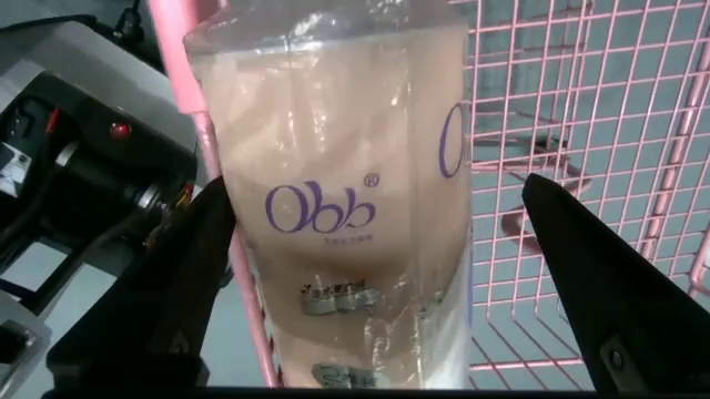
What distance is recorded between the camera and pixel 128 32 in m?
0.553

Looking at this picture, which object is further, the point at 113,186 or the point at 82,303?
the point at 82,303

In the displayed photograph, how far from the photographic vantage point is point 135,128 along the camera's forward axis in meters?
0.586

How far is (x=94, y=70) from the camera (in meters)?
0.542

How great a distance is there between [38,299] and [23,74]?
339mm

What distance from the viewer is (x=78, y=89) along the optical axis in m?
0.554

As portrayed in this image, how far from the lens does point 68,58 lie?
53.2cm

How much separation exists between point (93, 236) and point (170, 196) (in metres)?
0.146

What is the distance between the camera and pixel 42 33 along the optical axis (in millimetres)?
518

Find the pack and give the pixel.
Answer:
(333,166)

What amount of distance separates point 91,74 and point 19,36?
10.2 centimetres

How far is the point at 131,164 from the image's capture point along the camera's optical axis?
621mm

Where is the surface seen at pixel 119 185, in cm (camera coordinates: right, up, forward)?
(-42.3, 2.7, 65.5)

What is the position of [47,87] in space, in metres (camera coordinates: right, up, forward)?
(-0.467, 0.174, 0.552)

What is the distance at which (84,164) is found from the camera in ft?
2.063

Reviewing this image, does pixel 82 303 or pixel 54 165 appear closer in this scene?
pixel 54 165

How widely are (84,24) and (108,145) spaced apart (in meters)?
0.183
